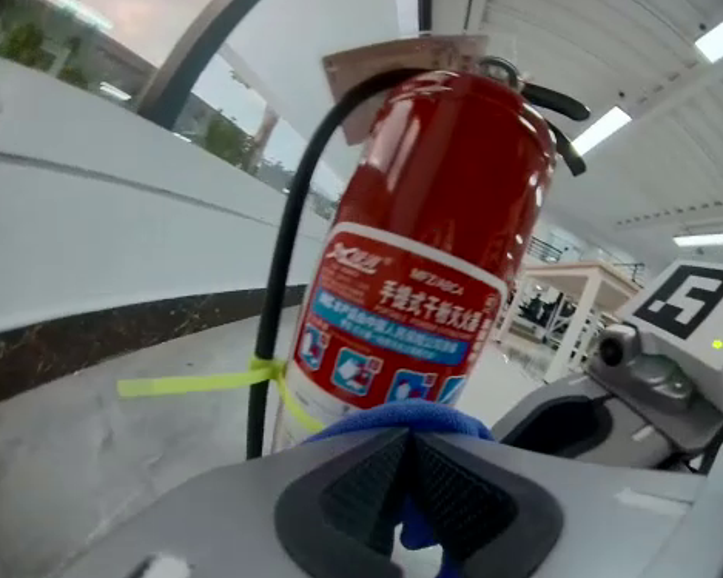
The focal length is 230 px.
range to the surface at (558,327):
330.7cm.
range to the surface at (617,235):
307.9cm.
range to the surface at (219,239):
51.6cm.
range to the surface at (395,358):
10.4cm.
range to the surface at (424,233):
9.9cm.
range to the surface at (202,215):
44.7cm.
